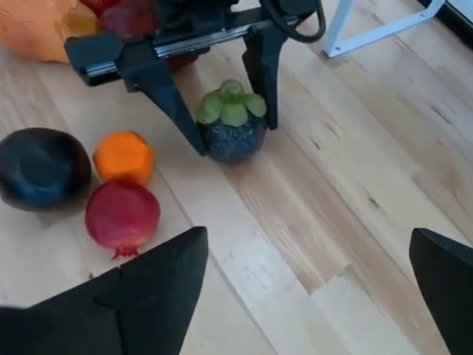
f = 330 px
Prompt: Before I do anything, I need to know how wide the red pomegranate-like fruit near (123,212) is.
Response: 4 centimeters

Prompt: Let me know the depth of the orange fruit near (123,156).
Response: 24 centimeters

